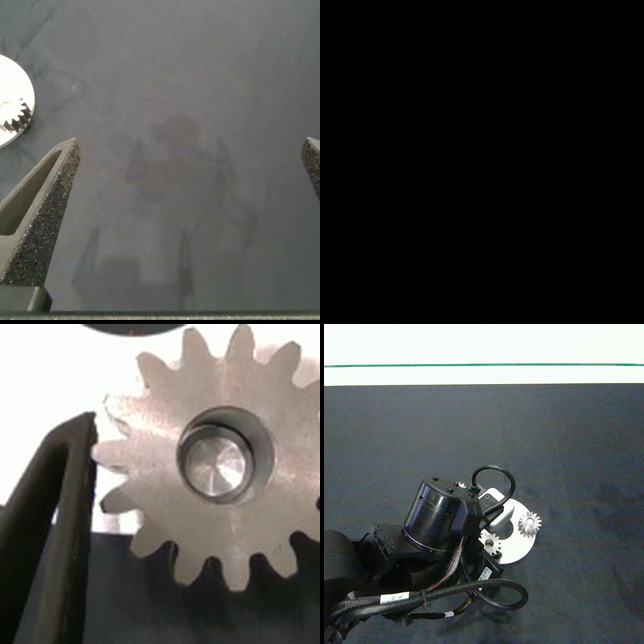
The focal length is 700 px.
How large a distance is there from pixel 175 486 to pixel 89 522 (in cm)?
1.5

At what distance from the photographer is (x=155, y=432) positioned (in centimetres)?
11.0

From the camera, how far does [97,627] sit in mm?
166

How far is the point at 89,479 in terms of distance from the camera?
10.7cm

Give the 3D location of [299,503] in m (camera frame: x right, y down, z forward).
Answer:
(0.022, 0.003, 0.109)

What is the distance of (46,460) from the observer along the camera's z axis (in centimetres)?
10.5

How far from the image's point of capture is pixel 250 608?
16.7 centimetres

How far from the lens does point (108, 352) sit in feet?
0.497

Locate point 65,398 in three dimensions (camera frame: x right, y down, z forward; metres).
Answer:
(-0.021, -0.019, 0.152)

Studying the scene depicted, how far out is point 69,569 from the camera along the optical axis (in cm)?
8.9

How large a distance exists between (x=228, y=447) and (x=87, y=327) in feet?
0.158

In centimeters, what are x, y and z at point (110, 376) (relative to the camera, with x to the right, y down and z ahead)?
(-1.1, -2.4, 15.2)

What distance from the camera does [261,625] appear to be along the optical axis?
0.548ft

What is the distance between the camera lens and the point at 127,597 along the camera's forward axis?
0.165 metres

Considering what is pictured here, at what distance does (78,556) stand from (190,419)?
0.099 feet
